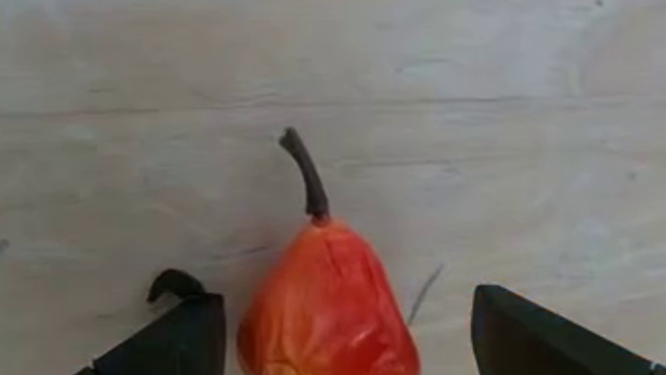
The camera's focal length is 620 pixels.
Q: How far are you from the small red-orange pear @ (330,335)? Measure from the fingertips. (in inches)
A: 0.7
